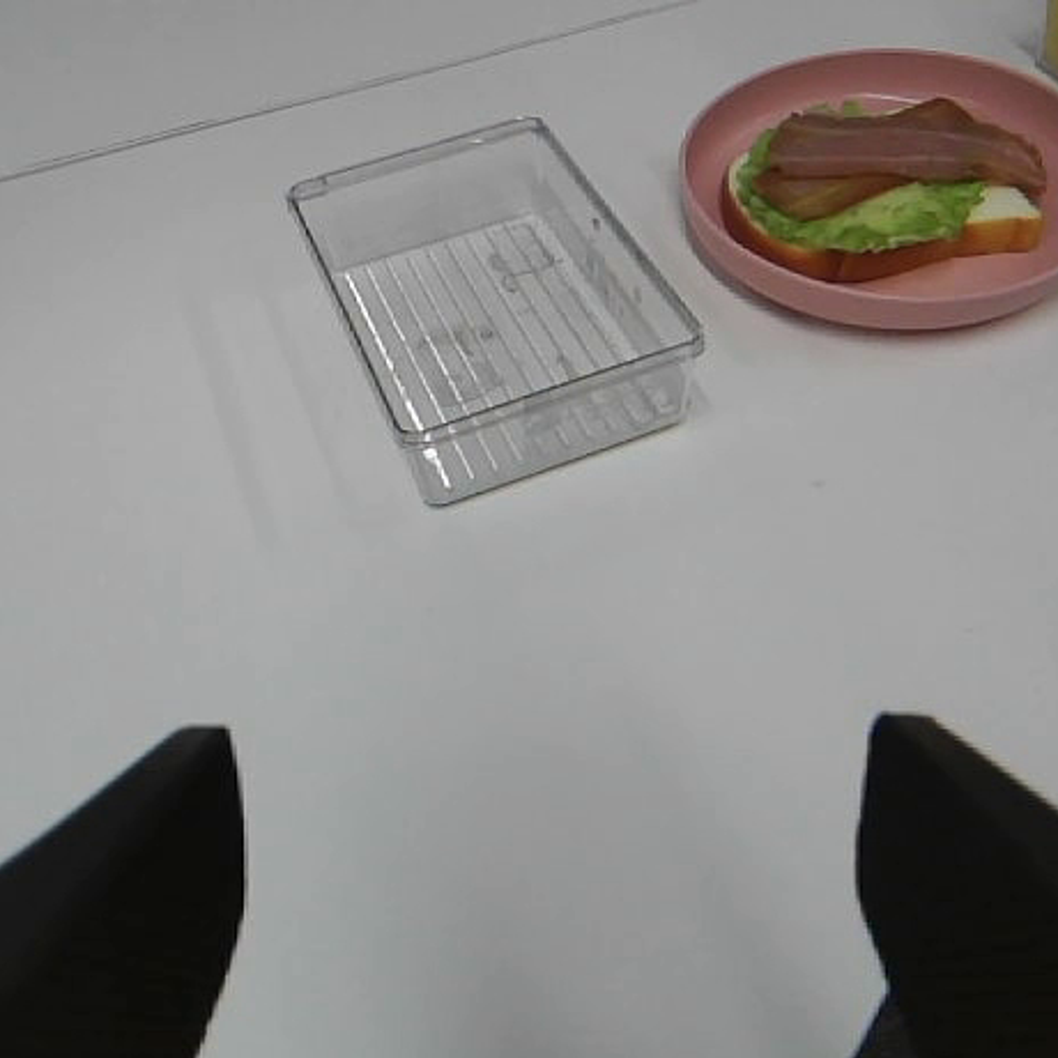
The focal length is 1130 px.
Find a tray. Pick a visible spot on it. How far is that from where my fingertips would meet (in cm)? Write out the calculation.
Where the fingertips would meet: at (544, 799), depth ≈ 12.1 cm
Tray: at (495, 311), depth ≈ 55.2 cm
Forward = object depth − fingertip depth = 55.2 − 12.1 = 43.1 cm
Right of the fingertips ≈ -2.4 cm
Down from the fingertips ≈ -12.4 cm
Straight-line distance = √(forward² + right² + down²) = √(43.1² + (-2.4)² + (-12.4)²) = 44.9 cm
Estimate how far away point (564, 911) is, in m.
0.360
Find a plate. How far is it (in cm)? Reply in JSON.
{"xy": [898, 311], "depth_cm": 50.4}
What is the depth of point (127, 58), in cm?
73.4
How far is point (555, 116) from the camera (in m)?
0.662
